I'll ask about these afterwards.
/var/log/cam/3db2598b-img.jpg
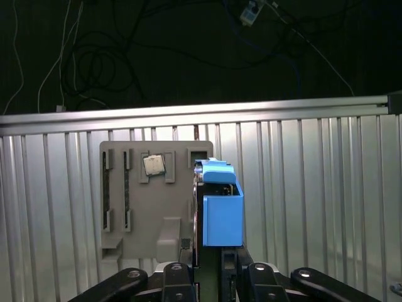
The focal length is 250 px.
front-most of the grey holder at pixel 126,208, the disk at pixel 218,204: The disk
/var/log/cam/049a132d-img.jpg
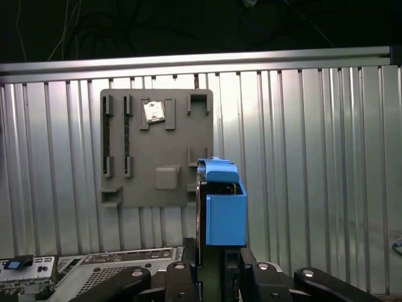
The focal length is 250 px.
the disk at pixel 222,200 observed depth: 0.117 m
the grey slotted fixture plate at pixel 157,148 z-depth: 0.458 m
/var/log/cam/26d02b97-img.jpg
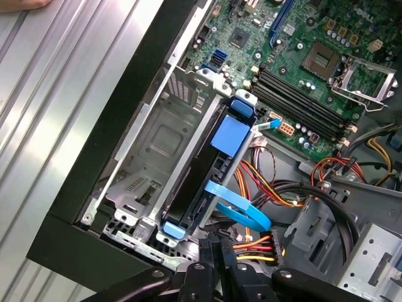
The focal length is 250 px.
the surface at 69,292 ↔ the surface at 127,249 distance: 0.247 m
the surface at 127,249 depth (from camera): 0.177 m
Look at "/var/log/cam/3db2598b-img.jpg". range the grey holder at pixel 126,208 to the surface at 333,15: 1.461 m
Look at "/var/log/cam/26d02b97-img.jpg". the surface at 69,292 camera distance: 0.344 m
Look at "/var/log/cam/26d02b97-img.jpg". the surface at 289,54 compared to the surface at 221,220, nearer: The surface at 221,220
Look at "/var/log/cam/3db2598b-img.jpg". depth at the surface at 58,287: 0.462 m
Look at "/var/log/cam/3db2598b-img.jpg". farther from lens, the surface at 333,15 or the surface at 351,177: The surface at 333,15
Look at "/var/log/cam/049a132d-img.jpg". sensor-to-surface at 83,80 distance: 0.458 m
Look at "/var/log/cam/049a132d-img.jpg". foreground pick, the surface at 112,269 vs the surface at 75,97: The surface at 112,269
